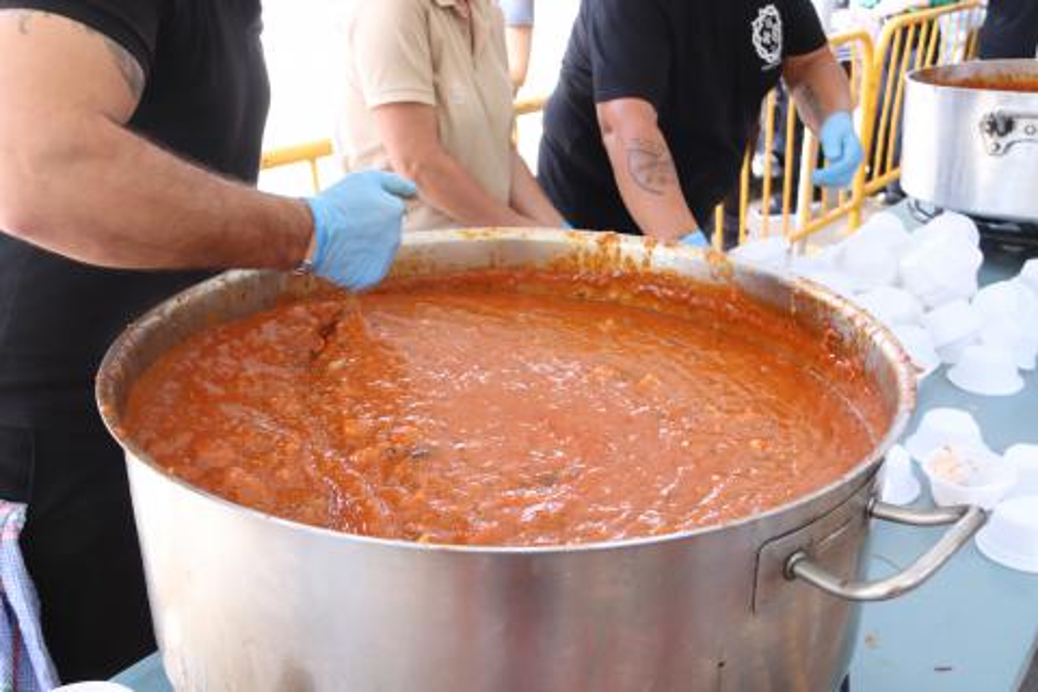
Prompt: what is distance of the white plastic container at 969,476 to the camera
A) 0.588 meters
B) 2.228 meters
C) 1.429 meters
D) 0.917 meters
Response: C

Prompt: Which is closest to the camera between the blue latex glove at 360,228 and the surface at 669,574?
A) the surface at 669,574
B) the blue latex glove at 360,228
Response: A

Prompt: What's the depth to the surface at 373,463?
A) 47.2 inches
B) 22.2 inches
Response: A

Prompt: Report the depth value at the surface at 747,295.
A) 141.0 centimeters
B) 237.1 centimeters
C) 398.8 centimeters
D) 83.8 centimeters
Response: A

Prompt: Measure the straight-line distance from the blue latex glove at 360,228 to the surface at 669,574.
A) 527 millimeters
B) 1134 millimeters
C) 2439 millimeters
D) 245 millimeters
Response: A

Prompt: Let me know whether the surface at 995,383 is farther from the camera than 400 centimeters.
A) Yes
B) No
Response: B

